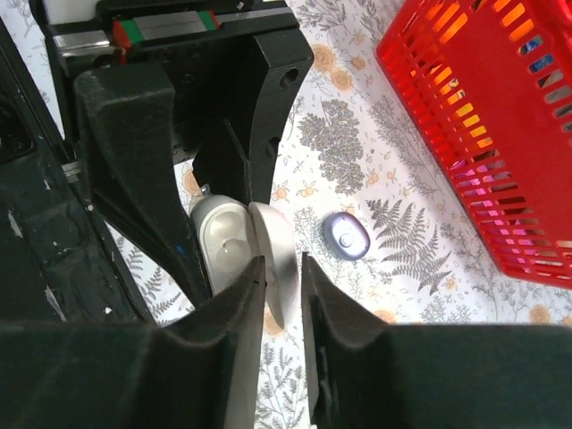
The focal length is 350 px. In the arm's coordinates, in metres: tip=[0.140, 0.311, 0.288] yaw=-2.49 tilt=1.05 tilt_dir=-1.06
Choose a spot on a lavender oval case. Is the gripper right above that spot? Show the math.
Lavender oval case: pixel (346, 236)
Going straight down, the gripper lands at: (283, 263)
Error right in the picture ≈ 0.136 m
Error up in the picture ≈ 0.043 m
Picture right, in the arm's axes = (cos(yaw), sin(yaw)) = (cos(-2.49), sin(-2.49)) = (-0.795, -0.606)
Picture up, in the arm's axes = (-sin(yaw), cos(yaw)) = (0.606, -0.795)
Move = error right * picture right + error up * picture up = 0.136 * (-0.795, -0.606) + 0.043 * (0.606, -0.795) = (-0.082, -0.117) m
New position = tip + move = (0.140, 0.311) + (-0.082, -0.117) = (0.058, 0.194) m
Length of the move = sqrt((-0.082)^2 + (-0.117)^2) = 0.143 m
Lined up (within 0.02 m)? 0.143 >= 0.02, so no
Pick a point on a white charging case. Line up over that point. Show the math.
White charging case: pixel (235, 232)
Going straight down, the gripper lands at: (283, 263)
Error right in the picture ≈ -0.019 m
Error up in the picture ≈ 0.013 m
Picture right, in the arm's axes = (cos(yaw), sin(yaw)) = (cos(-2.49), sin(-2.49)) = (-0.795, -0.606)
Picture up, in the arm's axes = (-sin(yaw), cos(yaw)) = (0.606, -0.795)
Move = error right * picture right + error up * picture up = -0.019 * (-0.795, -0.606) + 0.013 * (0.606, -0.795) = (0.023, 0.001) m
New position = tip + move = (0.140, 0.311) + (0.023, 0.001) = (0.163, 0.312) m
Length of the move = sqrt(0.023^2 + 0.001^2) = 0.023 m
Lined up to begin with (within 0.02 m)? 0.023 >= 0.02, so no
